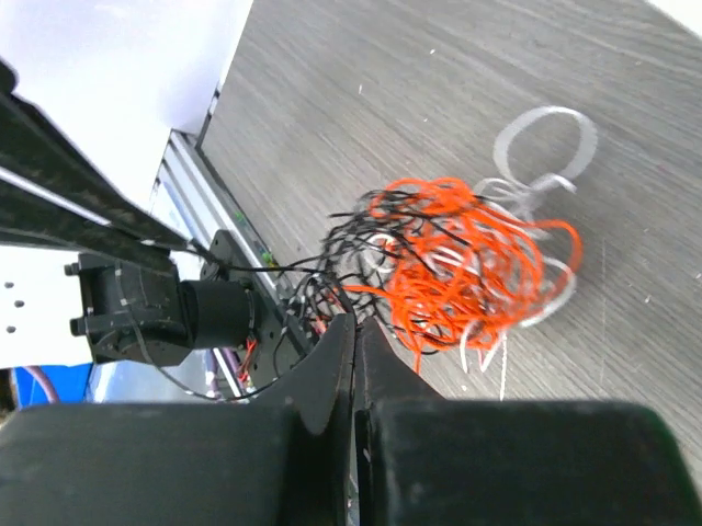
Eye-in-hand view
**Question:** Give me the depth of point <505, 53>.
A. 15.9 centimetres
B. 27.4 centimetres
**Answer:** B.

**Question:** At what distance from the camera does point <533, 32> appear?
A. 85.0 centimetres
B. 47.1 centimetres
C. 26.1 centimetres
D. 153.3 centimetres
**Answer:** C.

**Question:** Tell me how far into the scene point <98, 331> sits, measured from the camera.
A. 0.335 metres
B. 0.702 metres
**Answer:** A.

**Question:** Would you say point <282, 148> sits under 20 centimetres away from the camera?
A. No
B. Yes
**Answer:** A.

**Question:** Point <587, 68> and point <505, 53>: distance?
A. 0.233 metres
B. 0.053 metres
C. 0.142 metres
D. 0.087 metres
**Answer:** B.

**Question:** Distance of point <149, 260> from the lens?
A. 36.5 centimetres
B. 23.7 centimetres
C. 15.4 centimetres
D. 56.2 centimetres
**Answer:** C.

